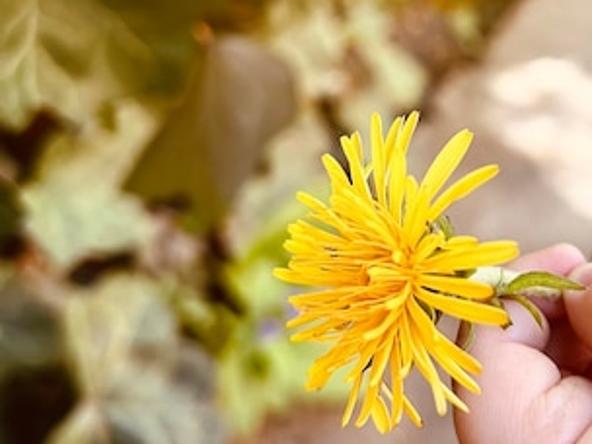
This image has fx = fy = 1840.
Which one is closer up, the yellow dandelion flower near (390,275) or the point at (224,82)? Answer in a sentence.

Measured from the camera, the closer of the yellow dandelion flower near (390,275) and the point at (224,82) is the yellow dandelion flower near (390,275).

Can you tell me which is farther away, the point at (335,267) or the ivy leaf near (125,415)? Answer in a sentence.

Of the point at (335,267) and the ivy leaf near (125,415), the more distant from the viewpoint is the ivy leaf near (125,415).

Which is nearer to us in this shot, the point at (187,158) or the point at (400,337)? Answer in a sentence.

Of the point at (187,158) and the point at (400,337), the lower depth value goes to the point at (400,337).

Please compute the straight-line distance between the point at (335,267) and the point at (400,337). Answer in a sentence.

The estimated distance from the point at (400,337) to the point at (335,267) is 0.5 inches.

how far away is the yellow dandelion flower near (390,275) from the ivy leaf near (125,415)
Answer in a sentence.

The real-world distance between the ivy leaf near (125,415) and the yellow dandelion flower near (390,275) is approximately 8.4 inches.

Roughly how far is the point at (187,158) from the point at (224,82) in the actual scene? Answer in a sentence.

The point at (187,158) and the point at (224,82) are 0.8 inches apart.

